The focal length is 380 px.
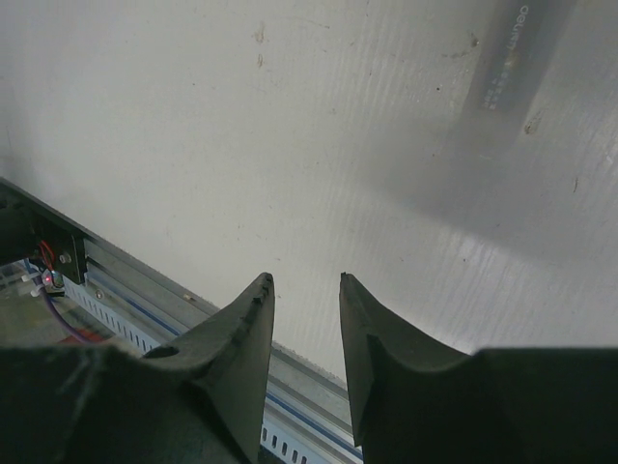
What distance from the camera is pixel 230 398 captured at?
66mm

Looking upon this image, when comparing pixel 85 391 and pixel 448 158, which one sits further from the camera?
pixel 448 158

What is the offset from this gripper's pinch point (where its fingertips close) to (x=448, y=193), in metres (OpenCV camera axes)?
(0.068, -0.037, 0.032)

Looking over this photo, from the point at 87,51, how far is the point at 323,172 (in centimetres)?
22.9

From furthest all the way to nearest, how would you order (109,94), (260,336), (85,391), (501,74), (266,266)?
1. (109,94)
2. (266,266)
3. (501,74)
4. (260,336)
5. (85,391)

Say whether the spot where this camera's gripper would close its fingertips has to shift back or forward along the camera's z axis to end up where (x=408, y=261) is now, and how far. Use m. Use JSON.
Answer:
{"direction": "forward", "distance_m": 0.055}

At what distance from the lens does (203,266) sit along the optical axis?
0.988 ft

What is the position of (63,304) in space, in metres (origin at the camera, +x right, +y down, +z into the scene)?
(-0.333, 0.095, 0.501)

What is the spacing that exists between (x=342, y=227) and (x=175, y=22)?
169mm

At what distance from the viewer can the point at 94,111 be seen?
1.037ft

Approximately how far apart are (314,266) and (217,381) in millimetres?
184

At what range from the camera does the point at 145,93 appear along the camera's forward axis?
274mm

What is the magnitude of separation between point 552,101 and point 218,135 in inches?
7.38

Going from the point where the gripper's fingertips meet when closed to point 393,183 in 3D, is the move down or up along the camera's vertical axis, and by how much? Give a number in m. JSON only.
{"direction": "up", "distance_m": 0.044}

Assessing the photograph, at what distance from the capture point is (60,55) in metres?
0.316

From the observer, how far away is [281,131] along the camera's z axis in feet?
0.727

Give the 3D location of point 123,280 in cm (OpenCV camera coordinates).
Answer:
(-19.3, 4.7, 38.5)

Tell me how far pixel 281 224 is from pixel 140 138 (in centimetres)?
14.3

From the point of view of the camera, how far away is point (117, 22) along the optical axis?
26.7cm

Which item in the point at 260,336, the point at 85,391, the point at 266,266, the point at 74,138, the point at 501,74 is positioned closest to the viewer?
the point at 85,391

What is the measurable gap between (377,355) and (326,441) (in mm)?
261

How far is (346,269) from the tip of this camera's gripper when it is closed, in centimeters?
8.2

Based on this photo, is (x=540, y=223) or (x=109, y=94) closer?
(x=540, y=223)

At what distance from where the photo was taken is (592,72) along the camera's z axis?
139 mm

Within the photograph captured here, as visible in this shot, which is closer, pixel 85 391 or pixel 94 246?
pixel 85 391

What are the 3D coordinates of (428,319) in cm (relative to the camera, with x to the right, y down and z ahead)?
(6.5, 4.7, 20.8)

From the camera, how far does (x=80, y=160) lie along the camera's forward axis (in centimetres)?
35.2
